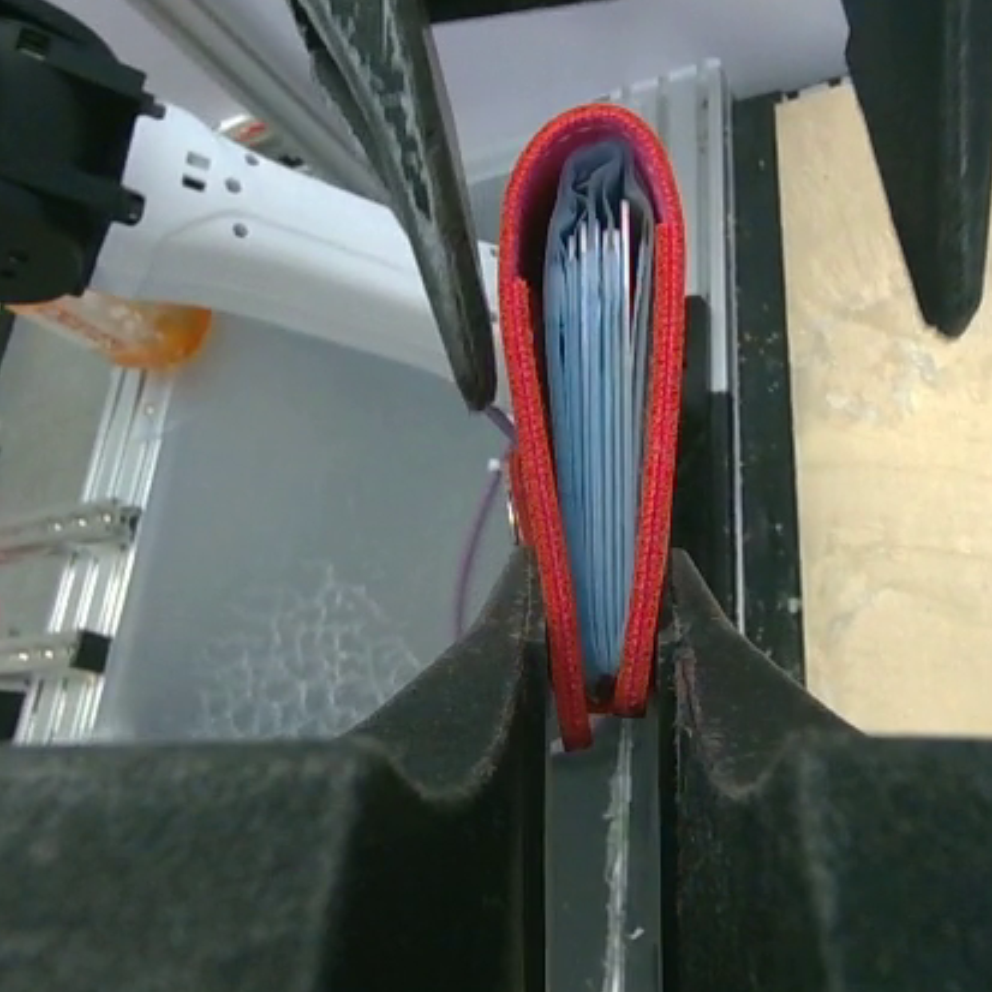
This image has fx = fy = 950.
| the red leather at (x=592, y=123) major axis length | 0.072 meters. |
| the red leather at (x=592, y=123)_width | 0.018 meters. |
